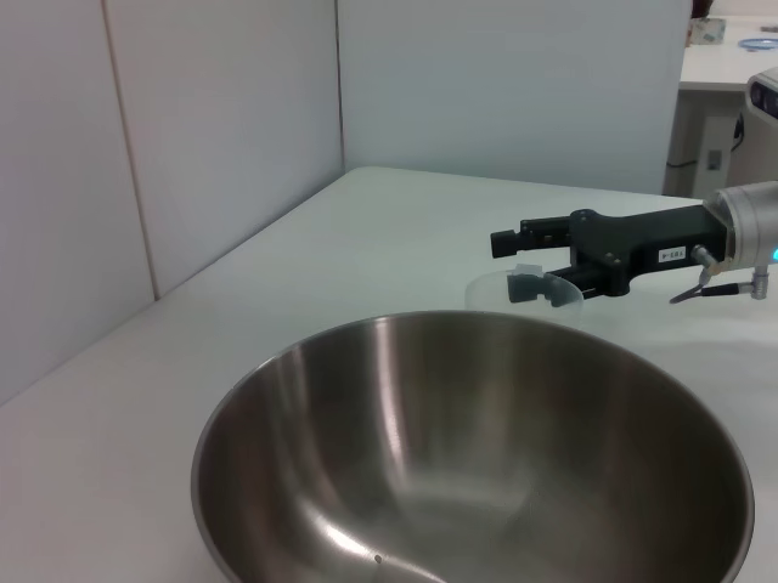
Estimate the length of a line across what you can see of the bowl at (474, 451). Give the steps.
Physical span ≈ 21.8 cm
Edges: (197, 446), (736, 446)
Apparent span = 736 − 197 = 539 px
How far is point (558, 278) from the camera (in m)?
0.477
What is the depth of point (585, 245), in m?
0.492
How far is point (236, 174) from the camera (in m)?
0.709
